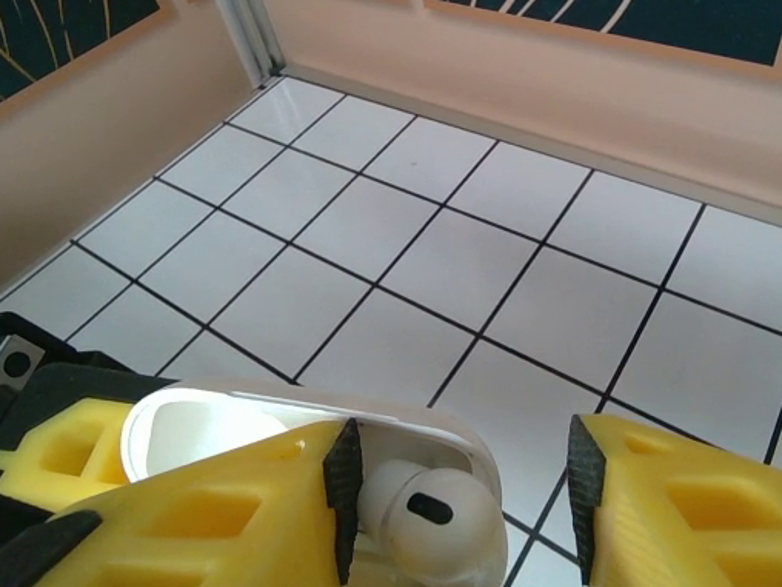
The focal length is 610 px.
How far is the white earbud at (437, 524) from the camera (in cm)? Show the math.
True size ≈ 2.1 cm
Edges: (362, 524), (504, 524)
Size in pixels = 504 - 362 = 142 px
Depth = focal length * true size / size in pixels = 610 * 2.1 / 142 = 9.0 cm
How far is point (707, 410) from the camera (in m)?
0.387
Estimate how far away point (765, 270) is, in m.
0.453
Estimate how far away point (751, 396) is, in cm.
38.9
